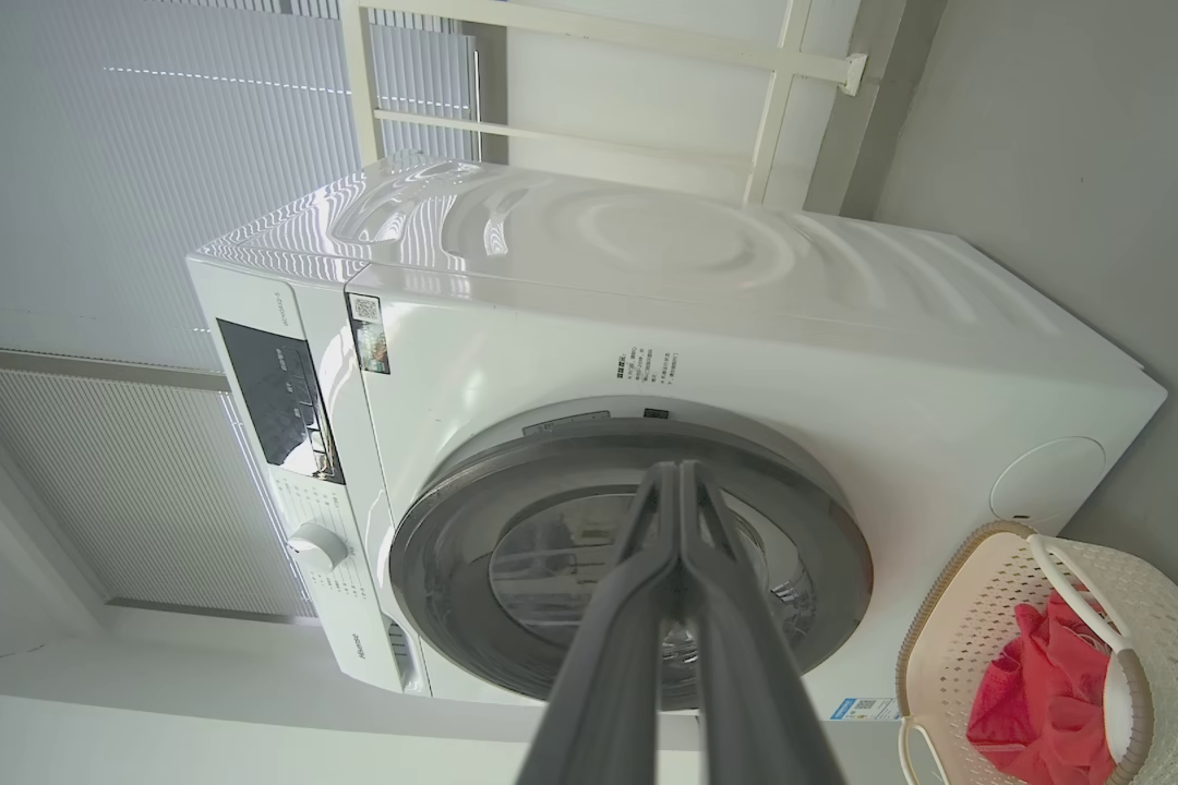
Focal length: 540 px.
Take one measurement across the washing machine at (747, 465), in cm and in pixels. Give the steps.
Actual size ≈ 75.5 cm
Opposite edges: (236, 402), (1077, 507)
Size in the image = sqrt((1077 - 236)^2 + (507 - 402)^2) = 848 px
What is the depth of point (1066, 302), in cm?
65.6
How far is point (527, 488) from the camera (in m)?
0.43
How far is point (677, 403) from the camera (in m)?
0.43
